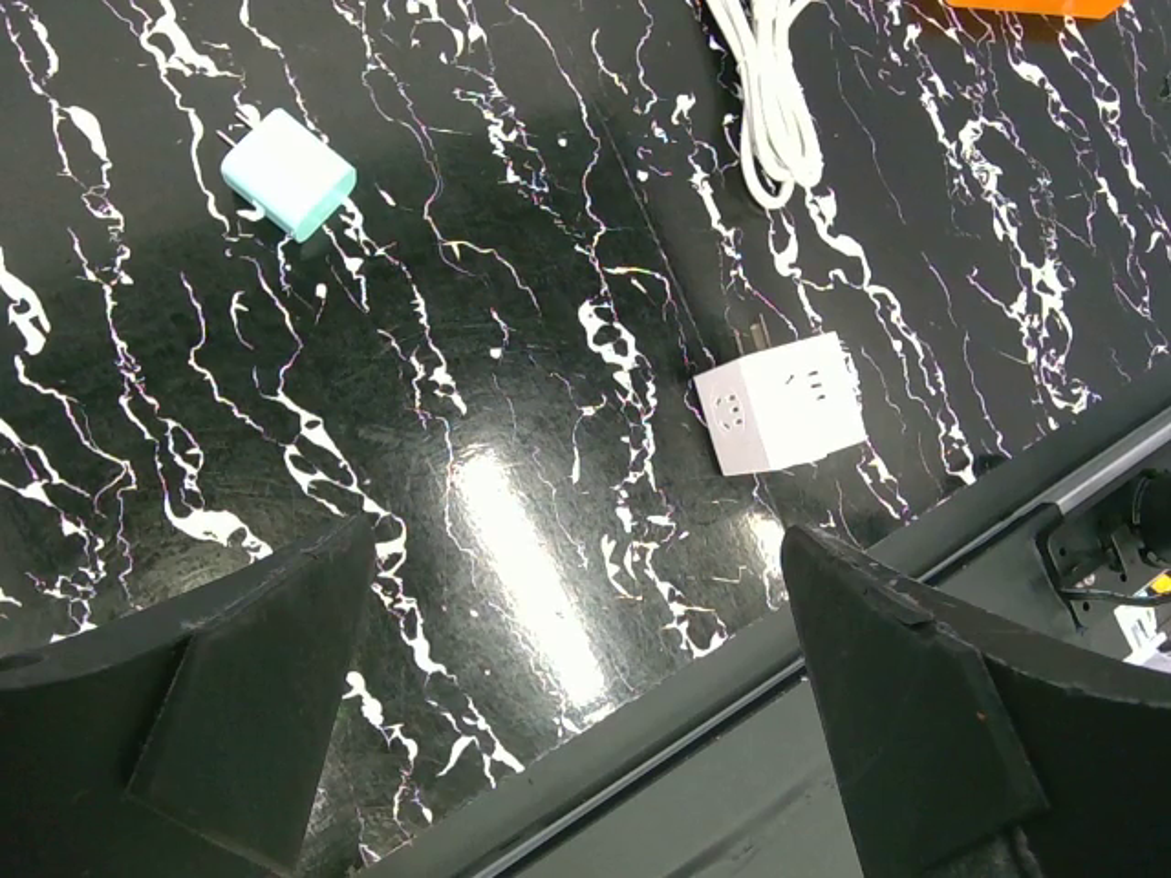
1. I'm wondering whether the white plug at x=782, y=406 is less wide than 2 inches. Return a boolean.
false
